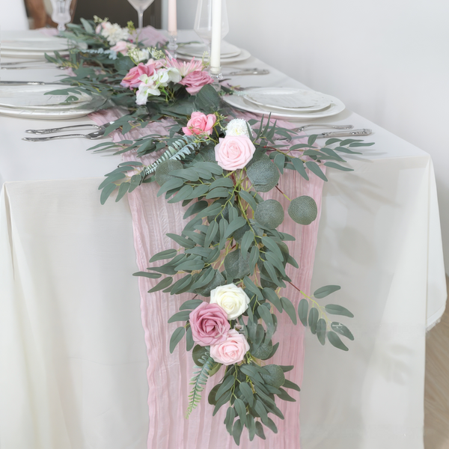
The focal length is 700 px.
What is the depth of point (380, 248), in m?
1.56
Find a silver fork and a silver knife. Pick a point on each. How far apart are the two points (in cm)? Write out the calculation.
Silver fork: pixel (69, 128), depth ≈ 154.5 cm
Silver knife: pixel (334, 134), depth ≈ 156.7 cm
Gap in the image plane ≈ 58.7 cm
Depth gap = 156.7 - 154.5 = 2.2 cm
Distance = sqrt(gap in the image plane^2 + depth gap^2) = sqrt(58.7^2 + 2.2^2) = 58.7 cm
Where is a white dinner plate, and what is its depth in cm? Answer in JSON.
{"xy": [284, 114], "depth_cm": 164.6}
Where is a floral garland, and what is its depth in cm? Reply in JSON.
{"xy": [221, 227], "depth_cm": 127.3}
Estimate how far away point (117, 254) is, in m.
1.40
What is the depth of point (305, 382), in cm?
161.7
